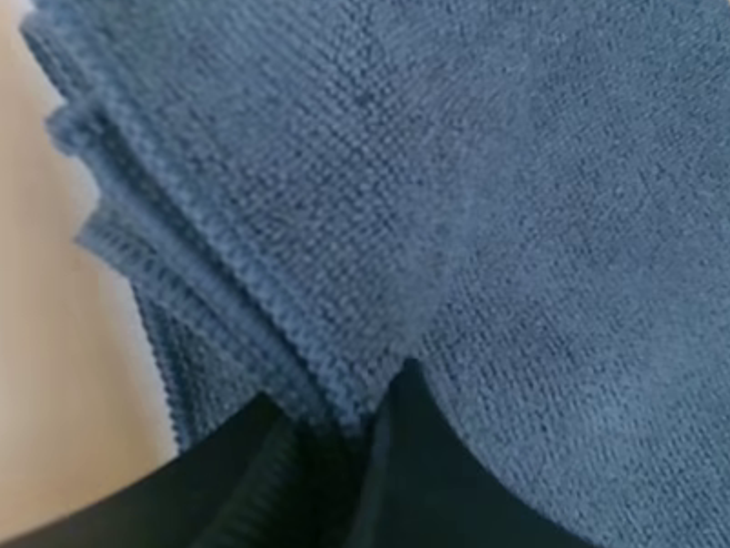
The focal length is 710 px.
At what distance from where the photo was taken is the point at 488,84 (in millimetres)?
149

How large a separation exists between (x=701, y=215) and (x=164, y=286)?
0.431 ft

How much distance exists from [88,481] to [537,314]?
0.098 meters

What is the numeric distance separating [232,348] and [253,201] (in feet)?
0.081

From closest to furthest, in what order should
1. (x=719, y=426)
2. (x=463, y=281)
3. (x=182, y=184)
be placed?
(x=182, y=184)
(x=463, y=281)
(x=719, y=426)

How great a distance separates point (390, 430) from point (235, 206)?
0.155 ft

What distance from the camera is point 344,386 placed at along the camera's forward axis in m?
0.112

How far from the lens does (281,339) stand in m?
0.116

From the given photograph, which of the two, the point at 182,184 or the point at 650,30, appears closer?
the point at 182,184

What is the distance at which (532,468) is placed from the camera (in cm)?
15.0

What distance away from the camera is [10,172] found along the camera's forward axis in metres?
0.150

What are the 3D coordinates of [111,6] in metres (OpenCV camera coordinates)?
(-0.042, -0.045, 0.118)

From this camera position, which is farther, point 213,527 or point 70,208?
point 70,208

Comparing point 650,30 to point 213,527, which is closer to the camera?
point 213,527

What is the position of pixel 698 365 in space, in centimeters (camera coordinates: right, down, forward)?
(8.2, 2.2, 16.9)

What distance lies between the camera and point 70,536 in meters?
0.067

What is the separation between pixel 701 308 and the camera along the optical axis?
171 millimetres

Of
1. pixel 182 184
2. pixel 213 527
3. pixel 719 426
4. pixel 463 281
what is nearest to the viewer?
pixel 213 527

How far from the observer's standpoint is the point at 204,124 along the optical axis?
12.0 centimetres

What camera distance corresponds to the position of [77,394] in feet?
0.494

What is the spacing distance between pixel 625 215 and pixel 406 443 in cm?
10.1

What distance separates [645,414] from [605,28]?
0.308 ft

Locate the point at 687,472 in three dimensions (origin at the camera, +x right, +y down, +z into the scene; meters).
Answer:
(0.076, 0.047, 0.165)
